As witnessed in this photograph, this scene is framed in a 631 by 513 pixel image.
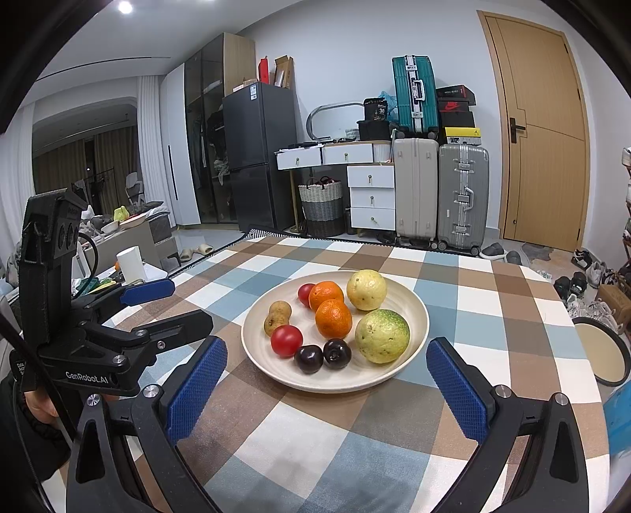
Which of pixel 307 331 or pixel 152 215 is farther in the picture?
pixel 152 215

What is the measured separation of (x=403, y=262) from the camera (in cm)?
43.9

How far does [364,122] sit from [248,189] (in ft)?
5.293

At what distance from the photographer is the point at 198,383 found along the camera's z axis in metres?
0.076

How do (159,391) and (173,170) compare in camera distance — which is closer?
(159,391)

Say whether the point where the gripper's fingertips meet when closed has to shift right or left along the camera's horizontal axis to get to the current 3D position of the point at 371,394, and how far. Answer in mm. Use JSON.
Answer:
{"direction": "right", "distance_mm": 39}

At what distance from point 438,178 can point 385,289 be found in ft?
6.095

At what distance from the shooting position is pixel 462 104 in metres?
1.544

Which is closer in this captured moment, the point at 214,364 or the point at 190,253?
the point at 214,364

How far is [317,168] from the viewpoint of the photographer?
263.3cm

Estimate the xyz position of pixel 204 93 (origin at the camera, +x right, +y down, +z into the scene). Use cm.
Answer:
(-186.5, -273.4, 257.0)

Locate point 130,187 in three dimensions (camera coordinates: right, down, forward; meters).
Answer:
(-3.624, -1.579, 3.158)

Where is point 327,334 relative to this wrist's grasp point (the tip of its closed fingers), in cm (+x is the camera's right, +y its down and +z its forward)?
(0.0, 3.0, 12.8)

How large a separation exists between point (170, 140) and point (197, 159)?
0.787 meters

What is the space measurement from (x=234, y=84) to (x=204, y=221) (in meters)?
2.271

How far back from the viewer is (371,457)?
139 millimetres

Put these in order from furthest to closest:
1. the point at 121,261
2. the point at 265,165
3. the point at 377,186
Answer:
the point at 265,165
the point at 377,186
the point at 121,261

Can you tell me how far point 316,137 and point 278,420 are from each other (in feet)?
10.085

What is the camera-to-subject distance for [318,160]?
2.199 m

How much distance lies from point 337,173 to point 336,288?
2.412 meters

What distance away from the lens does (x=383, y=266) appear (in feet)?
1.419

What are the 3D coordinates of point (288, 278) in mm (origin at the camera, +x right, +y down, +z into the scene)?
(-66, 10, 421)

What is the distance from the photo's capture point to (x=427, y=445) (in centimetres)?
13.9

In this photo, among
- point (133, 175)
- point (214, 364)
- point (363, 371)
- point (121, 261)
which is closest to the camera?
point (214, 364)

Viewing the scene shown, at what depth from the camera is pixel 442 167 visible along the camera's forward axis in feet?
5.481

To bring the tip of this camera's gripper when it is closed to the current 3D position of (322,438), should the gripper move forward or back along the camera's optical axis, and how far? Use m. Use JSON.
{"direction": "forward", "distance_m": 0.030}

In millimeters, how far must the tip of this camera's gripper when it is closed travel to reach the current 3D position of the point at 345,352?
97
